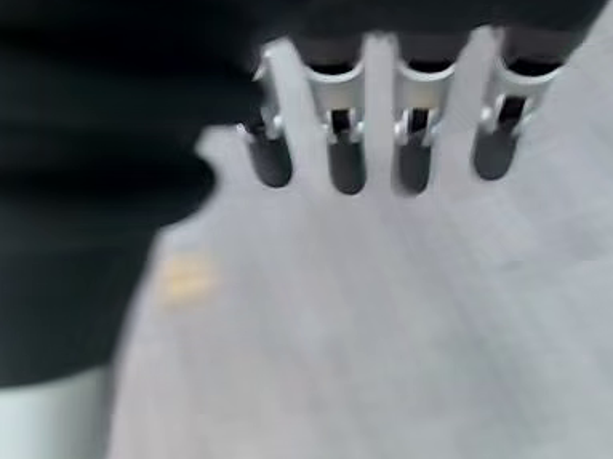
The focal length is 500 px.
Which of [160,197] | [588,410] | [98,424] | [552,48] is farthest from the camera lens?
[588,410]

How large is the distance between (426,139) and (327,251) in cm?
62.1

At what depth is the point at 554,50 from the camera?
0.127m

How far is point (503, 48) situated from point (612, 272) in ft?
1.603

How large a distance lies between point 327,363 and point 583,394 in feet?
1.223

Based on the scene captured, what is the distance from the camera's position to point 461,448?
615 millimetres

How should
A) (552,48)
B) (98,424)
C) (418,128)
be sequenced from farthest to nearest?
1. (418,128)
2. (98,424)
3. (552,48)

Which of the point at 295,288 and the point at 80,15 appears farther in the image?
the point at 295,288

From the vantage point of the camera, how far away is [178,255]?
107.5 centimetres

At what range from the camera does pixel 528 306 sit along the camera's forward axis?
58.1 cm

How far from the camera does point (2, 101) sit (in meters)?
0.075

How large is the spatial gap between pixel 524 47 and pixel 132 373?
115.8cm

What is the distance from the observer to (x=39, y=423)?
0.125m

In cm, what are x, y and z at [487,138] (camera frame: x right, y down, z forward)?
(6.8, -3.4, 18.6)

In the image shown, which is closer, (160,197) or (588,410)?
(160,197)

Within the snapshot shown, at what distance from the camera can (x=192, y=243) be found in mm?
1049

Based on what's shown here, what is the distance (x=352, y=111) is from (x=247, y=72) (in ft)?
0.255

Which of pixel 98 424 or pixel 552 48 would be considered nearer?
pixel 552 48

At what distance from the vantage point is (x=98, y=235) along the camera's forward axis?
0.091 metres

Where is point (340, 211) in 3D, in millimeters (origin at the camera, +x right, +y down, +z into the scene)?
(54, -27, 800)

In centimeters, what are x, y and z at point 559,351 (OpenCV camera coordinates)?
(29.1, 14.0, 55.2)

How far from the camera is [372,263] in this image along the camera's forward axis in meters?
0.745

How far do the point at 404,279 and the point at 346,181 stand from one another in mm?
489
